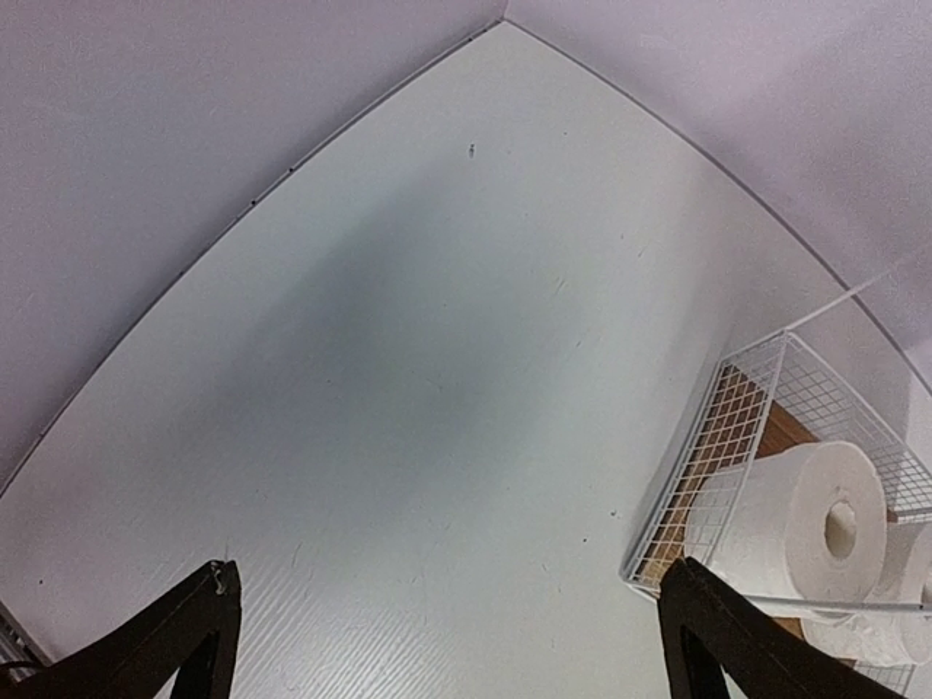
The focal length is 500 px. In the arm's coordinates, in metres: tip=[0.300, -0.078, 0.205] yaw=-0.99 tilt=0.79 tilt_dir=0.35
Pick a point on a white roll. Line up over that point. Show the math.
White roll: pixel (804, 538)
Going straight down, the gripper lands at: (375, 532)
Offset right in the picture ≈ 0.219 m
Offset up in the picture ≈ -0.016 m
Picture right, in the arm's axes = (cos(yaw), sin(yaw)) = (cos(-0.99), sin(-0.99)) = (0.549, -0.836)
Picture up, in the arm's axes = (-sin(yaw), cos(yaw)) = (0.836, 0.549)
Move = offset right × picture right + offset up × picture up = 0.219 × (0.549, -0.836) + (-0.016) × (0.836, 0.549) = (0.107, -0.192) m
Goal = tip + move = (0.300, -0.078) + (0.107, -0.192) = (0.407, -0.270) m
Distance to move = √(0.107² + (-0.192)²) = 0.220 m
Lined up already (within 0.02 m)? 0.220 ≥ 0.02, so no
